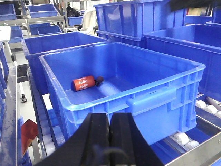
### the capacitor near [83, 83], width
Side to side, the width of the capacitor near [83, 83] is about 0.046 metres.

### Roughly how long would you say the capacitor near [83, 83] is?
The estimate for the length of the capacitor near [83, 83] is 0.128 metres.

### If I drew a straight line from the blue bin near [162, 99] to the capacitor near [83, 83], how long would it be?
The 3D distance between the blue bin near [162, 99] and the capacitor near [83, 83] comes to 0.375 metres.

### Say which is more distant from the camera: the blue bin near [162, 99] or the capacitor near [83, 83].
Of the blue bin near [162, 99] and the capacitor near [83, 83], the one farther from the camera is the capacitor.

